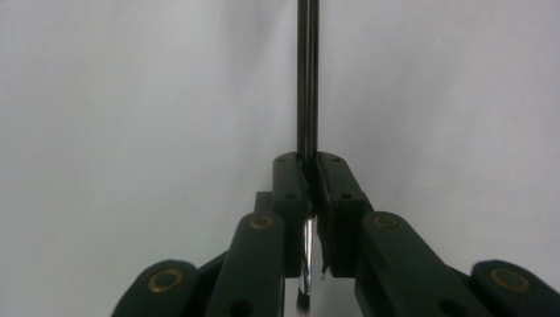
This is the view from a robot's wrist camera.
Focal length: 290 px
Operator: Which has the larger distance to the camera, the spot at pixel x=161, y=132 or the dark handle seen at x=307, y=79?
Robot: the spot at pixel x=161, y=132
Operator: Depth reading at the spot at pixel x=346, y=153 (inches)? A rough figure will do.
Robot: 5 in
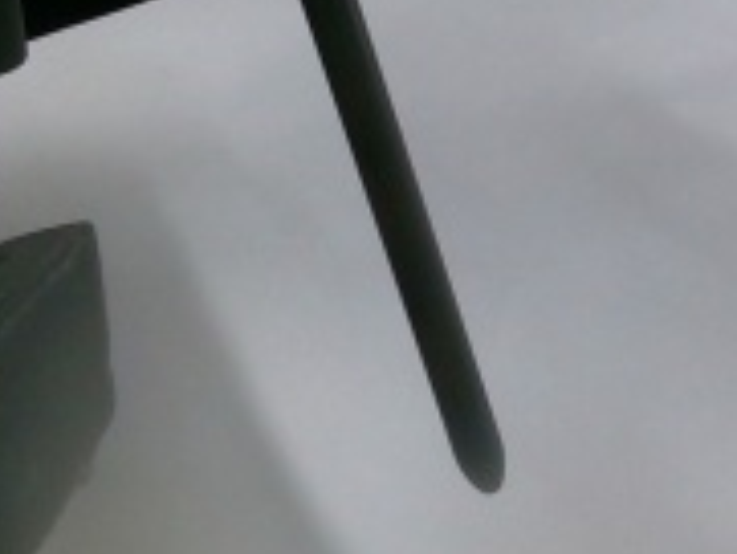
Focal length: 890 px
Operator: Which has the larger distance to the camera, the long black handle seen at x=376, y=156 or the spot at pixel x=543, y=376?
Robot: the spot at pixel x=543, y=376
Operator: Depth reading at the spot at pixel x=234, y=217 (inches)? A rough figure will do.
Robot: 13 in
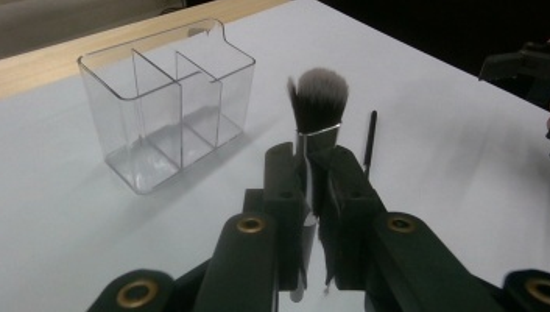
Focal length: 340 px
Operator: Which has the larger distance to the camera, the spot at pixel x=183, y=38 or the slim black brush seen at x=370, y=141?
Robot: the slim black brush seen at x=370, y=141
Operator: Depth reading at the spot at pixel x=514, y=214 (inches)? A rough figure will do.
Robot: 14 in
